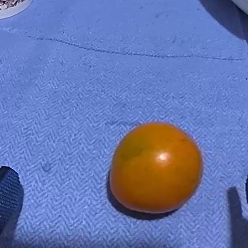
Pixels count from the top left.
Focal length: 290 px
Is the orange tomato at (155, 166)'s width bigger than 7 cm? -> Nope
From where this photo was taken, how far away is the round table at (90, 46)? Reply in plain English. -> The round table at (90, 46) appears at a camera distance of 19.0 cm.
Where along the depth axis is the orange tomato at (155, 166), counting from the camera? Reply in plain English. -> From where the picture was taken, the orange tomato at (155, 166) is about 10.1 cm away.
